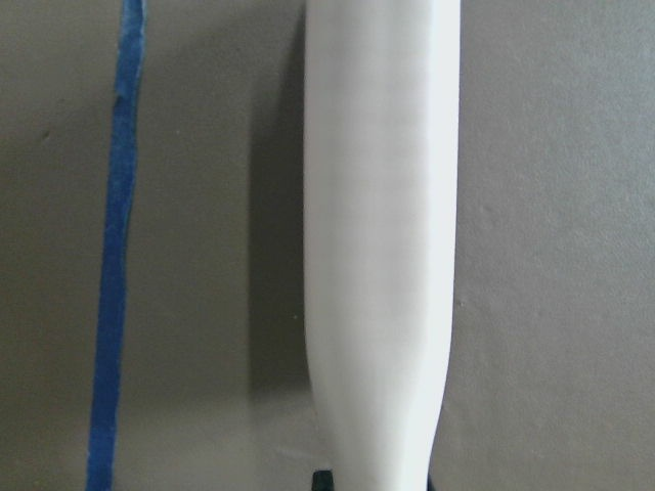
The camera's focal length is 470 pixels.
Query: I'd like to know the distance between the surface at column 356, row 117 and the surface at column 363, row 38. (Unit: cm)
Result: approx. 1.8 cm
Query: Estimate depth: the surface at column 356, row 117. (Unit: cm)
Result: approx. 11.0 cm
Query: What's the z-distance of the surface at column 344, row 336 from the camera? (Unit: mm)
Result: approx. 111 mm
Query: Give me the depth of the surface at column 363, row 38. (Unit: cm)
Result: approx. 10.8 cm
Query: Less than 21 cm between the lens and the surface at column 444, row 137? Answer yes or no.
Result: yes
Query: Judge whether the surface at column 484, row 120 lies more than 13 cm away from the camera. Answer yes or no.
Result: yes
